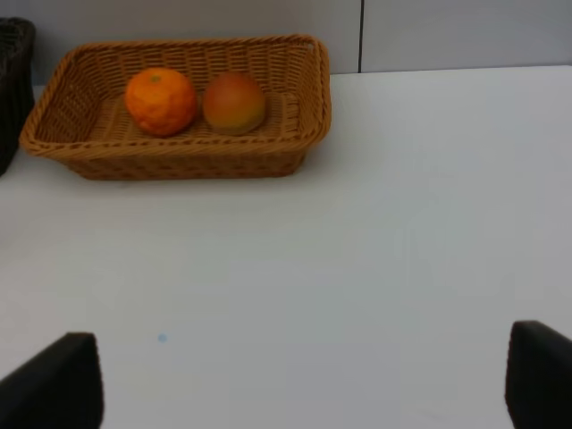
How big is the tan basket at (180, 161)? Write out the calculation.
Actual size ≈ 30.1 cm
Edge pixels: (29, 116), (331, 104)
Apparent size = √((331 − 29)² + (116 − 104)²) = 302 px
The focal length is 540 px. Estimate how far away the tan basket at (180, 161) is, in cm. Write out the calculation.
Depth = focal length × actual size / apparent size = 540 × 30.1 / 302 = 53.8 cm
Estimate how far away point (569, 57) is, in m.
0.660
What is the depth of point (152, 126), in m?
0.576
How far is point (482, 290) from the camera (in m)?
0.451
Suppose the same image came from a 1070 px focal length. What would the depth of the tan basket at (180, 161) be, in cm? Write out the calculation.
Depth = focal length × actual size / apparent size = 1070 × 30.1 / 302 = 106.6 cm
